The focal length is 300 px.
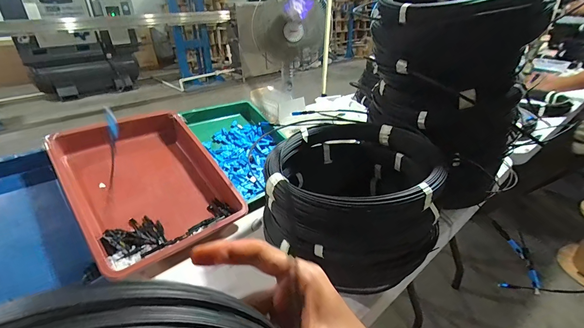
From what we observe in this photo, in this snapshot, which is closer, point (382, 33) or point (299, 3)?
point (382, 33)

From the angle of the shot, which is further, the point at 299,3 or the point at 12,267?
the point at 299,3

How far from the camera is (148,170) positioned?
2.210 ft

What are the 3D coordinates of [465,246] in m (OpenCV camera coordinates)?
(0.838, 0.400, 1.468)

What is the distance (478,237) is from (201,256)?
1.533m

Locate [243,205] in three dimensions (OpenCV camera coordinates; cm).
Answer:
(-9.7, 8.3, 60.6)

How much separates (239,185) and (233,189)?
51 millimetres

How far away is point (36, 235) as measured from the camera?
0.524 m

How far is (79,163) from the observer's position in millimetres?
614

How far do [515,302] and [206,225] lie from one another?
4.351 ft

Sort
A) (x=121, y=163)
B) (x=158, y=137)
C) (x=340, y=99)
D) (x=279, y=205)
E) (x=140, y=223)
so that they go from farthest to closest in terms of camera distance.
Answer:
1. (x=340, y=99)
2. (x=158, y=137)
3. (x=121, y=163)
4. (x=140, y=223)
5. (x=279, y=205)

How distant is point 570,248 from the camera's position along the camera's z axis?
5.001 feet

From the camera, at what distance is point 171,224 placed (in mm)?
593

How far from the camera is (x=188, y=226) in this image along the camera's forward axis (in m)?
0.596

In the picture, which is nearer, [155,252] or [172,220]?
[155,252]

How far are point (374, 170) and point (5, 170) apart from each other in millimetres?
732

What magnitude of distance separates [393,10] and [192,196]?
1.766ft

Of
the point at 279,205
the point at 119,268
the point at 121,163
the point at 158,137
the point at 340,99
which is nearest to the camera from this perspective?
the point at 279,205

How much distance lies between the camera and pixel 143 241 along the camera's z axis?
55.1cm

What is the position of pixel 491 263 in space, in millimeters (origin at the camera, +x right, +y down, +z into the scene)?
(936, 467, 1424)

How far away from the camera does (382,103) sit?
2.204ft

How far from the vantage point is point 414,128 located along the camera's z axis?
59.8 centimetres

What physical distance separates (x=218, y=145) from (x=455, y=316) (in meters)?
1.174
